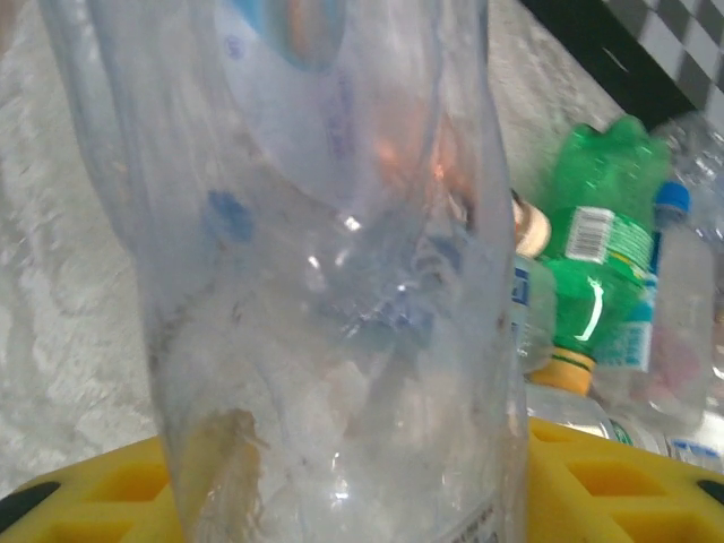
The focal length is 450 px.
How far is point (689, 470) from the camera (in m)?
0.065
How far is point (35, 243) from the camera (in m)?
0.169
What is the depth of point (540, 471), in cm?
6.7
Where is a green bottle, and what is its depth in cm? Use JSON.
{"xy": [609, 174], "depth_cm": 24.3}
